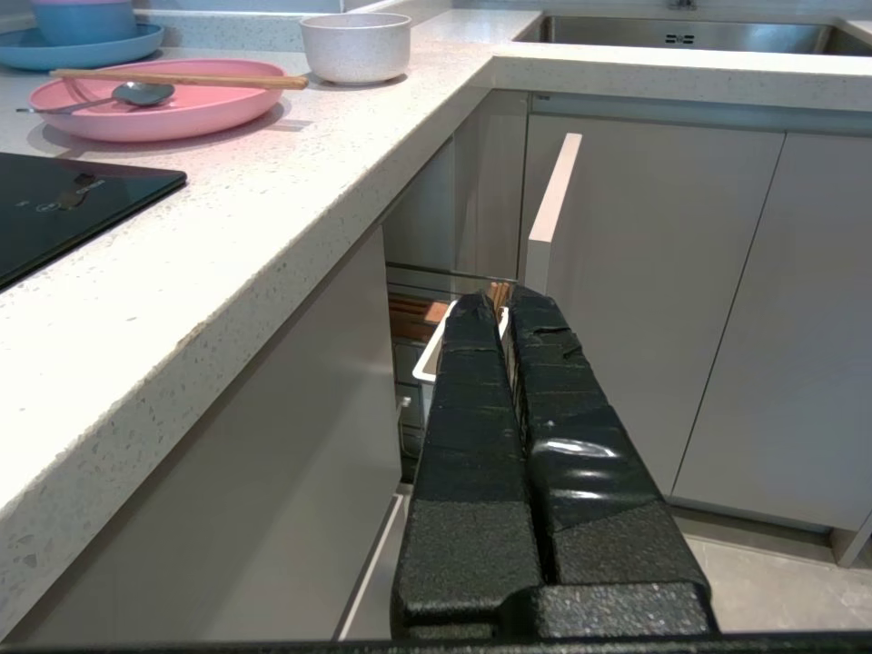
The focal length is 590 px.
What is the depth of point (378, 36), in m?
0.564
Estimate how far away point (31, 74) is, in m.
0.655
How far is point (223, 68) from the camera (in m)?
0.552
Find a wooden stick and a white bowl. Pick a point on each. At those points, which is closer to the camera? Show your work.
Wooden stick: at (153, 75), depth ~ 48.1 cm
White bowl: at (356, 42), depth ~ 55.8 cm
Compare the depths: 48.1 < 55.8
Closer: wooden stick
